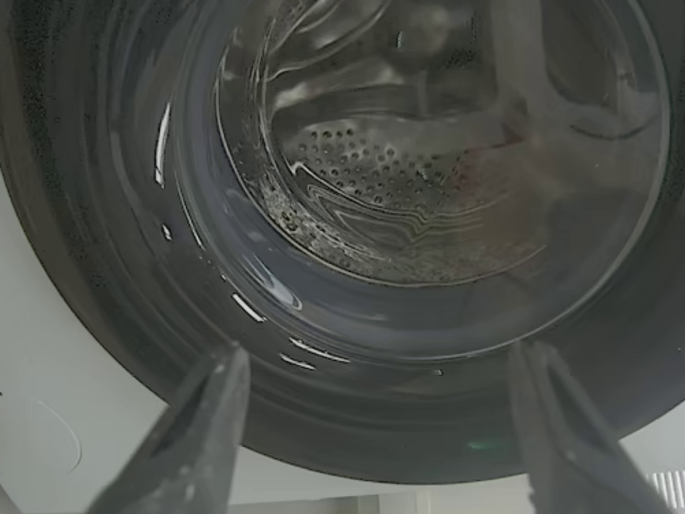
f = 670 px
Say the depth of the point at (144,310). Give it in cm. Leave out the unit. 47.4
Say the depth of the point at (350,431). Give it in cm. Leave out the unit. 50.7
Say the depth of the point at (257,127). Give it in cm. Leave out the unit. 49.5
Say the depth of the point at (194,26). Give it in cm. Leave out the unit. 43.2
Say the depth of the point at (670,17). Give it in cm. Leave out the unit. 36.9
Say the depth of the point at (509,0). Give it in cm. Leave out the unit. 41.4
